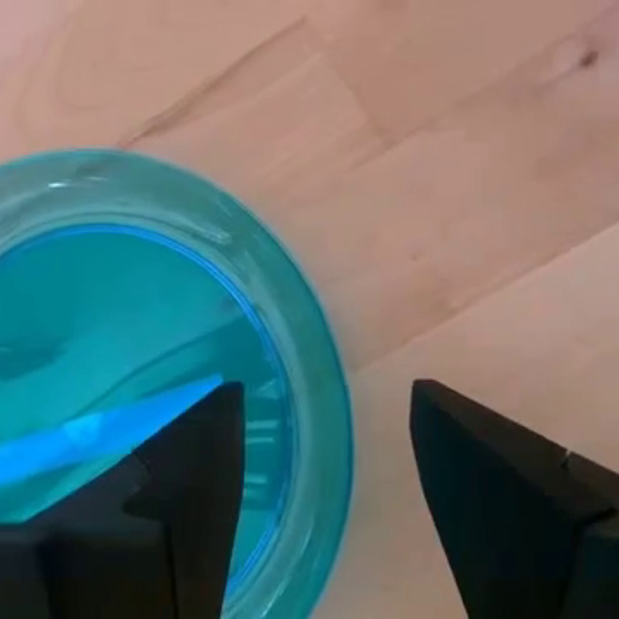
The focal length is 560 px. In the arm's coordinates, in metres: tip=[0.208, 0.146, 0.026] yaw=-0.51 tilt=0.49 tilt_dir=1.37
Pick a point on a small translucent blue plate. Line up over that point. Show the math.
Small translucent blue plate: at (81, 396)
Where the gripper would land: (335, 403)
Gap right in the picture ≈ -0.074 m
Gap up in the picture ≈ 0.001 m
Picture right, in the arm's axes = (cos(yaw), sin(yaw)) = (cos(-0.51), sin(-0.51)) = (0.873, -0.488)
Picture up, in the arm's axes = (-sin(yaw), cos(yaw)) = (0.488, 0.873)
Move = gap right × picture right + gap up × picture up = -0.074 × (0.873, -0.488) + 0.001 × (0.488, 0.873) = (-0.064, 0.037) m
Target = tip + move = (0.208, 0.146) + (-0.064, 0.037) = (0.144, 0.183) m
Length of the move = √((-0.064)² + 0.037²) = 0.074 m
Already lined up (within 0.02 m)? 0.074 ≥ 0.02, so no
